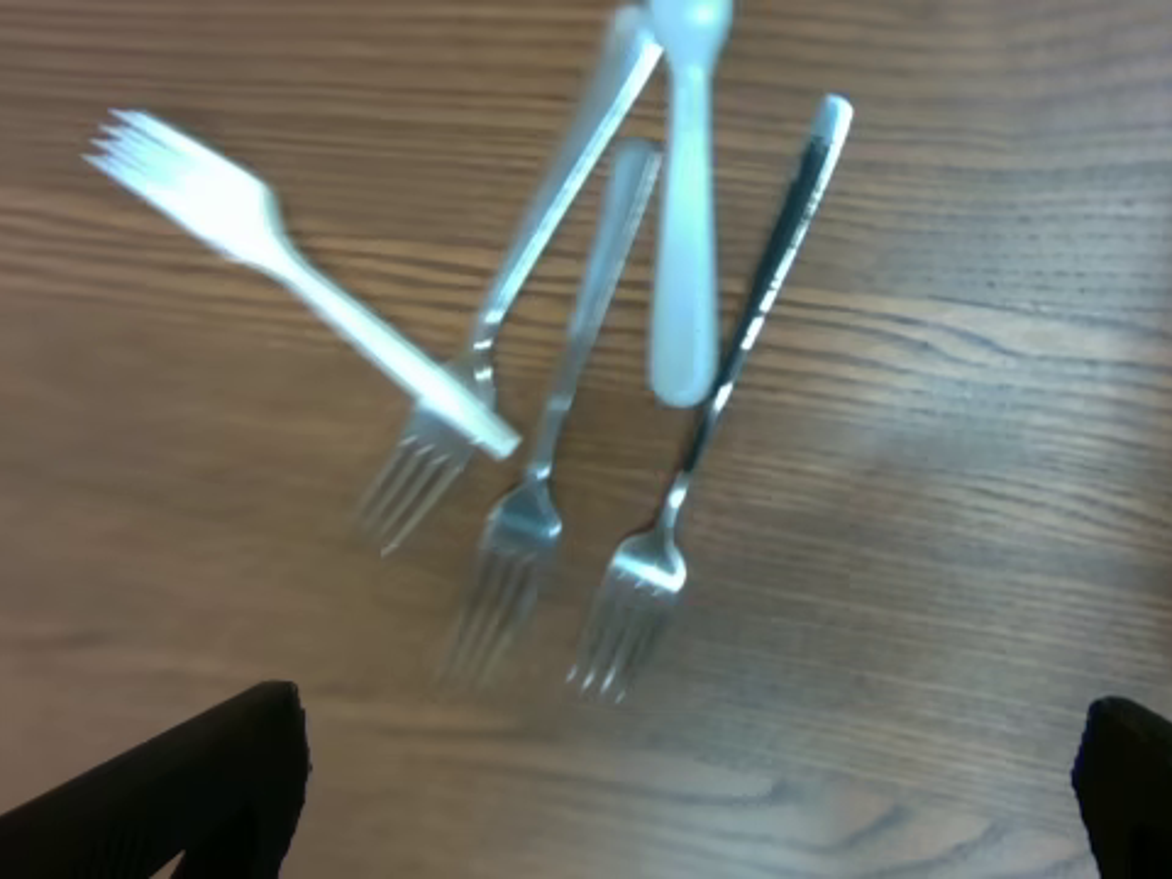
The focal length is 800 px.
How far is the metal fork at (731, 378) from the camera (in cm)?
26.0
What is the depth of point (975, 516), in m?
0.246
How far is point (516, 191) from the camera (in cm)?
26.1
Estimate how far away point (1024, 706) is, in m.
0.249
